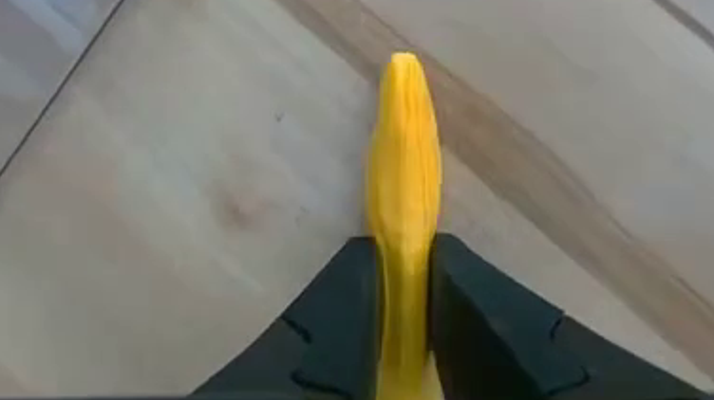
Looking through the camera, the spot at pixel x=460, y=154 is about 11 centimeters away.
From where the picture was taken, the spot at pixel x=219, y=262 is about 11 centimeters away.
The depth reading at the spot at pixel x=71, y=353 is 12 centimeters.
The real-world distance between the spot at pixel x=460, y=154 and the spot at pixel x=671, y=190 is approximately 4 centimeters.
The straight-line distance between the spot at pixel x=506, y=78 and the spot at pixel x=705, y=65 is 3 centimeters.
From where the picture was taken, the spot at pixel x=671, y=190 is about 10 centimeters away.
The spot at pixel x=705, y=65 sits 10 centimeters from the camera.
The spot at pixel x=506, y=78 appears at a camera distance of 10 centimeters.
